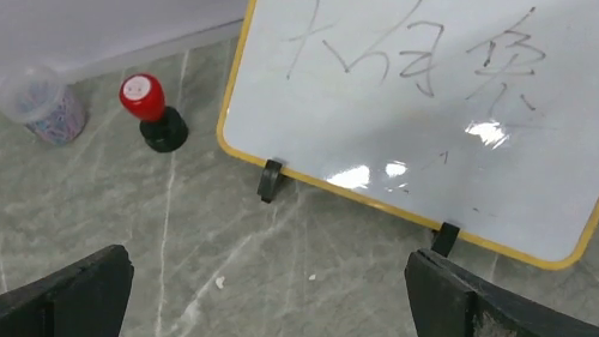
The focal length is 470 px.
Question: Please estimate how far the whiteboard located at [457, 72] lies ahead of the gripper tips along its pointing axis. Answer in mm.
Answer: 209 millimetres

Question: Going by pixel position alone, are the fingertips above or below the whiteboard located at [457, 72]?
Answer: below

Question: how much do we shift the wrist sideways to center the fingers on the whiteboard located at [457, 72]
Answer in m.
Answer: 0.13 metres to the right

